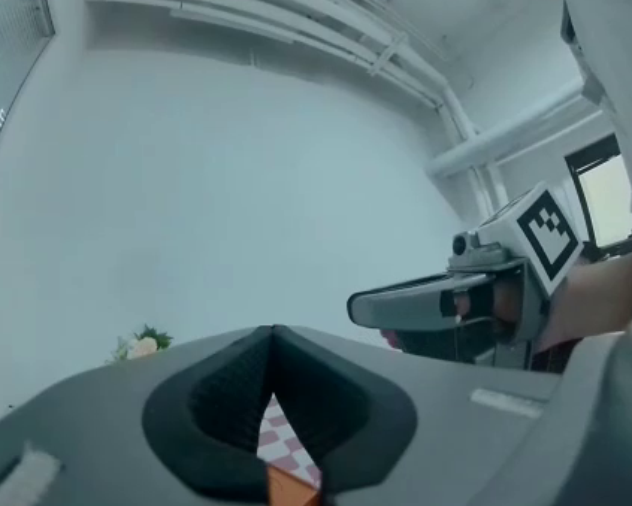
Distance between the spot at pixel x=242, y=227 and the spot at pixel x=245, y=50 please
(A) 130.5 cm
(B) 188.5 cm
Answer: (A)
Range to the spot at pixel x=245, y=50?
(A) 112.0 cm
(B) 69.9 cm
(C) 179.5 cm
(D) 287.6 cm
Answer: (A)
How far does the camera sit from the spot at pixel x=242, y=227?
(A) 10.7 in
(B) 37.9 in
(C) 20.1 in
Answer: (B)
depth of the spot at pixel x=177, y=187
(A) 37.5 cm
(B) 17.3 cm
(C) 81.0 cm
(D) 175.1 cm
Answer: (C)
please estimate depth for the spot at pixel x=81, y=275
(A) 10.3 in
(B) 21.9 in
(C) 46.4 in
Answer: (B)
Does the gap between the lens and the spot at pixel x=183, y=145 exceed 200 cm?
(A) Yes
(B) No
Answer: (B)
